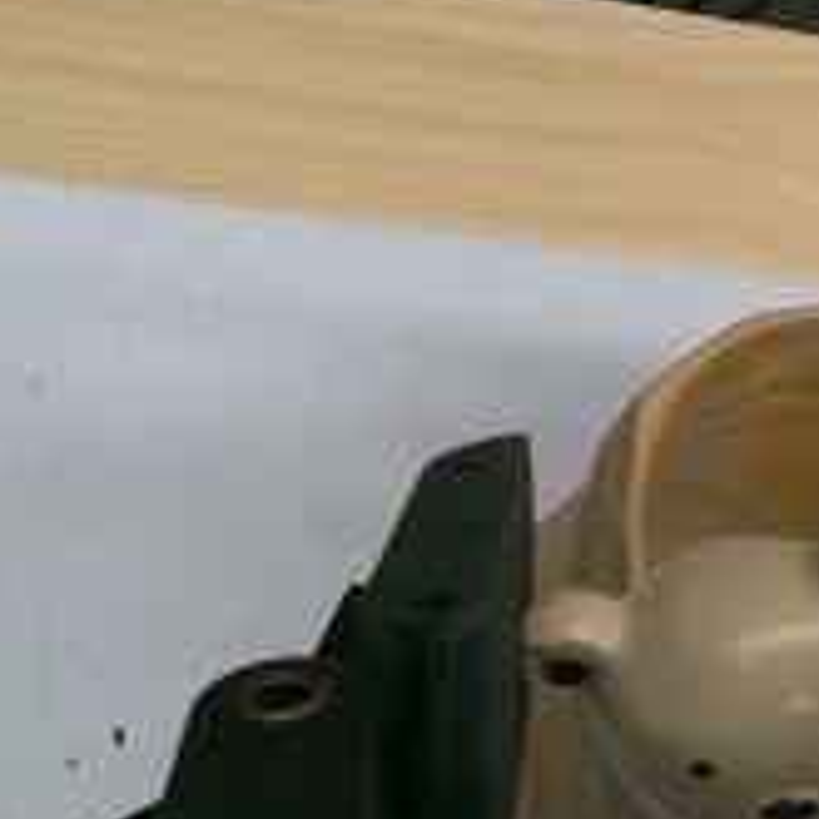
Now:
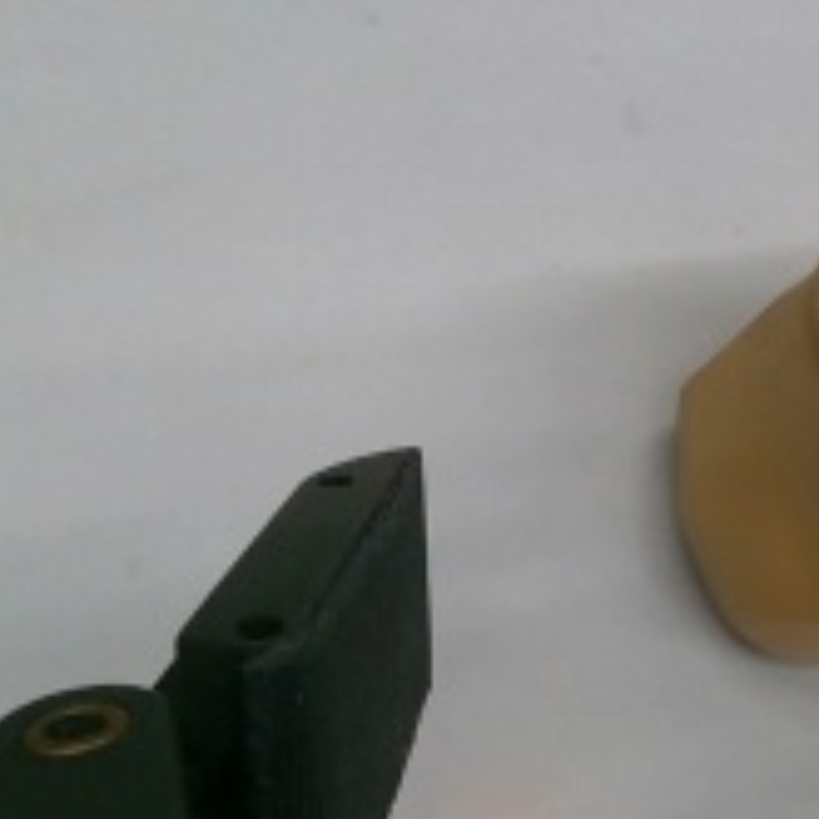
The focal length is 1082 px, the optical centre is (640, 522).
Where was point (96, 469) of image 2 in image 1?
out of view
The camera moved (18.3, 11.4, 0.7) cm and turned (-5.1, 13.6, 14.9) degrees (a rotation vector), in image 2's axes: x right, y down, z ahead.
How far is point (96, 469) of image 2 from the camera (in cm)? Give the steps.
Match in image 1: out of view, so can't triangulate
Estimated depth ≈ 18.6 cm
